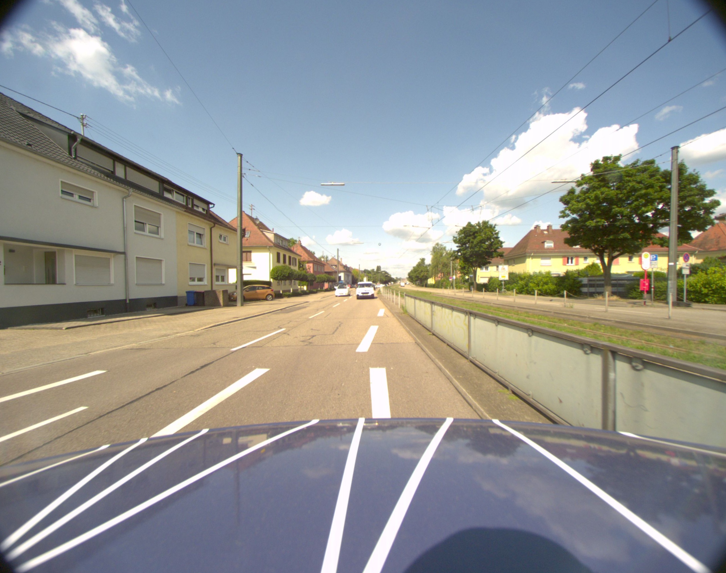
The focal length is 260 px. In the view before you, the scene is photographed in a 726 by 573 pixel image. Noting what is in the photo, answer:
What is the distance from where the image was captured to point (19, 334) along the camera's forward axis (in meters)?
9.12

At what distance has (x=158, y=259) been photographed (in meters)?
16.0

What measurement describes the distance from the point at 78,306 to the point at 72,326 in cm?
200

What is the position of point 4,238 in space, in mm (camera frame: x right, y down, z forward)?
(-12802, -1725, 9262)

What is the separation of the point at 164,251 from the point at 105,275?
13.0 feet

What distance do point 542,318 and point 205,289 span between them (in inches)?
897

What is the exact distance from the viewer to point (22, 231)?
9.75 metres

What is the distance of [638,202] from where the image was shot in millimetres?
18719

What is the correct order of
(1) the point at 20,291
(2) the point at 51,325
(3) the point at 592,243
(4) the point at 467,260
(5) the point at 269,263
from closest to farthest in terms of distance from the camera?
(1) the point at 20,291
(2) the point at 51,325
(3) the point at 592,243
(5) the point at 269,263
(4) the point at 467,260

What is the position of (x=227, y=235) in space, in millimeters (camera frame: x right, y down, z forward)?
(-12370, -4636, 23807)

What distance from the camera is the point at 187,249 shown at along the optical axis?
18.5 m

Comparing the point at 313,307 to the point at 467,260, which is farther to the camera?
the point at 467,260

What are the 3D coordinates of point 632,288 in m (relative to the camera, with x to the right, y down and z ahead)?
(23.15, 0.19, 22.49)

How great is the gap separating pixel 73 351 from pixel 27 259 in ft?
25.5

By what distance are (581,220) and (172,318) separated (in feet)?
98.7

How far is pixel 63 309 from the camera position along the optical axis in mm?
10985

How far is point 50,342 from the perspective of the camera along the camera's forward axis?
8023mm

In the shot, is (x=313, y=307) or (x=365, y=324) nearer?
(x=365, y=324)

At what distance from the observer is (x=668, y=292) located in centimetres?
1811

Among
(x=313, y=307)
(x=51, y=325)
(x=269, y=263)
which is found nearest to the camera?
(x=51, y=325)

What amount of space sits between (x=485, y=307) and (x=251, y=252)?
95.7 feet

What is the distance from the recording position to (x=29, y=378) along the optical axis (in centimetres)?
519

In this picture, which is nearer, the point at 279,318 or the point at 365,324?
the point at 365,324
